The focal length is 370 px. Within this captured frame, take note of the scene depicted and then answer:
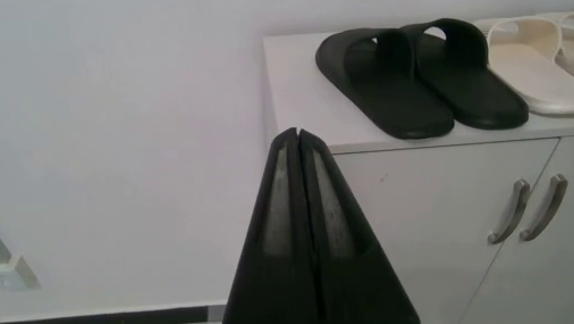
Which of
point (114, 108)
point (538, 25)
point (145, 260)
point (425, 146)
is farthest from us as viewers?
point (145, 260)

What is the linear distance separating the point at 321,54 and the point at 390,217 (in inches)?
7.31

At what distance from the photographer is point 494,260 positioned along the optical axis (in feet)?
1.441

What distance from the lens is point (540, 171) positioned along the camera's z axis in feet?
1.168

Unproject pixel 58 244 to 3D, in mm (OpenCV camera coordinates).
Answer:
(-441, 160, 682)

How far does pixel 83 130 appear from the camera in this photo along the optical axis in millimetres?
551

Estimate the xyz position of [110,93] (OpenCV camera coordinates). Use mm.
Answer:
(-260, -100, 524)

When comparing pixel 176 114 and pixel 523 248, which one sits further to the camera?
pixel 176 114

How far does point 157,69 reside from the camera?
0.514m

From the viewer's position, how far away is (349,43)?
353 mm

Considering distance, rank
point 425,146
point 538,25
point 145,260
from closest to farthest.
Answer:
point 425,146 < point 538,25 < point 145,260

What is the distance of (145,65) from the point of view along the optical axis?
1.664ft

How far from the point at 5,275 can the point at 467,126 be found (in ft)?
2.712

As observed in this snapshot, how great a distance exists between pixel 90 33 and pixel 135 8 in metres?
0.072

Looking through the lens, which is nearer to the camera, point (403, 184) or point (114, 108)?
point (403, 184)

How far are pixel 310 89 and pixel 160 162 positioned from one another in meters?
0.341

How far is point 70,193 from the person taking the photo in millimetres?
617

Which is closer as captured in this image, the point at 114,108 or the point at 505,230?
the point at 505,230

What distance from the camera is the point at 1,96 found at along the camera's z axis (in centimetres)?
50.2

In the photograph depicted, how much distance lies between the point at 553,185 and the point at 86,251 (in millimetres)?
751

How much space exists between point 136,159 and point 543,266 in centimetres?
59.2

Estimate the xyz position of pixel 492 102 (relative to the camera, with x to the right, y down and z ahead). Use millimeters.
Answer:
(179, -52, 329)

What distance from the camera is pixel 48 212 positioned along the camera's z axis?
633 mm
